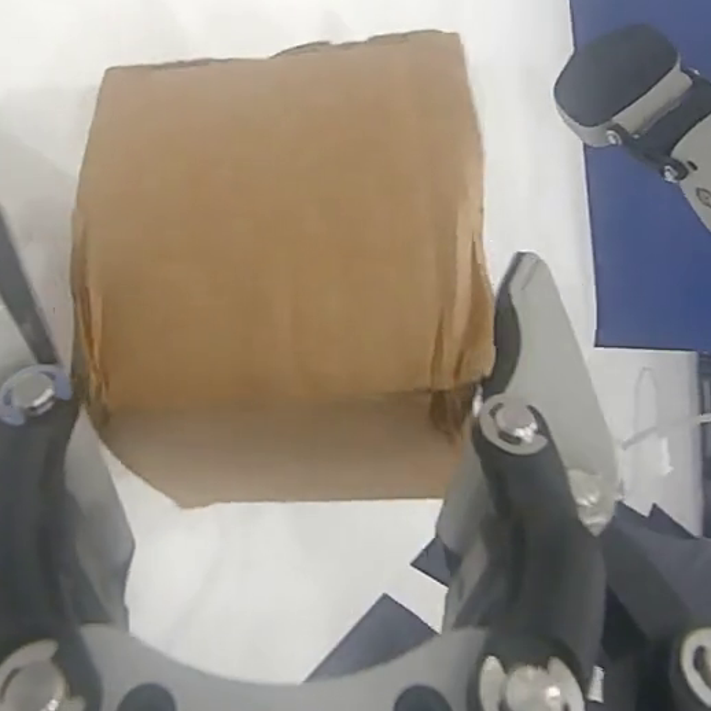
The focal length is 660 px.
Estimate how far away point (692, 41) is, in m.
0.540
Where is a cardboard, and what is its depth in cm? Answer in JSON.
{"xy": [284, 301], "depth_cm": 10.2}
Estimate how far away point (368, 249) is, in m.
0.106
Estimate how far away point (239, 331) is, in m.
0.101
